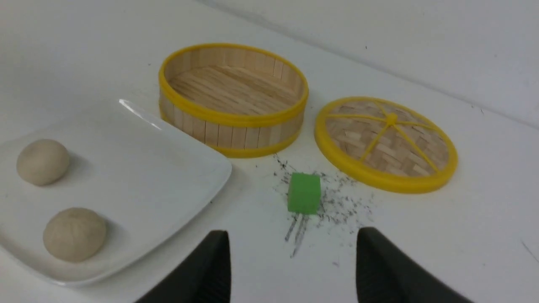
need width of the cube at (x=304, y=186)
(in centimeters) About 3.9 cm.
